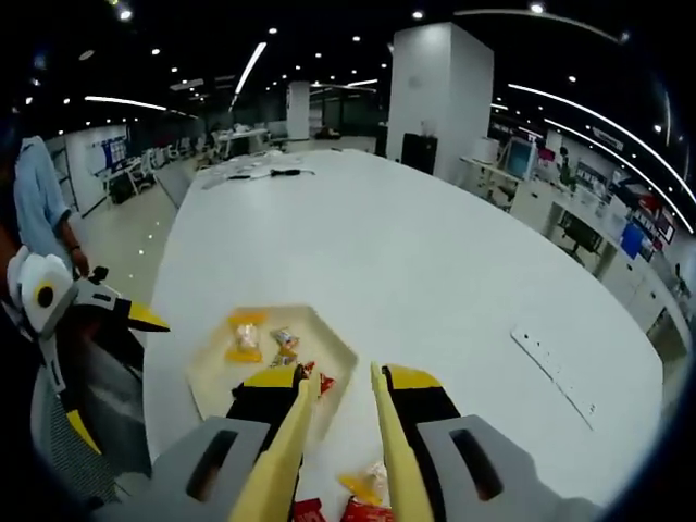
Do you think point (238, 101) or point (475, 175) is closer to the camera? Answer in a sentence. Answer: Depth-wise, of point (238, 101) and point (475, 175), the nearer is point (475, 175).
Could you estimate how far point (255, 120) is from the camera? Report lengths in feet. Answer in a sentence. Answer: Seen from the camera, point (255, 120) lies at a depth of 15.0 feet.
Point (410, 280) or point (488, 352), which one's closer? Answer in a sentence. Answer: Depth-wise, of point (488, 352) and point (410, 280), the nearer is point (488, 352).
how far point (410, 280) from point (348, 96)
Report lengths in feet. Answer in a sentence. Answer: Taking depth into account, point (410, 280) and point (348, 96) are 19.1 feet apart.
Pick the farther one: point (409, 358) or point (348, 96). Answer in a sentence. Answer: Out of point (409, 358) and point (348, 96), the one further from the camera is point (348, 96).
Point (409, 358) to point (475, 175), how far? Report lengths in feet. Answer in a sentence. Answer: Point (475, 175) lies at a distance from point (409, 358) of about 10.1 feet.
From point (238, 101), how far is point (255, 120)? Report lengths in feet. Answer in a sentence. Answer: Measured point to point, point (238, 101) and point (255, 120) are 2.3 feet apart.
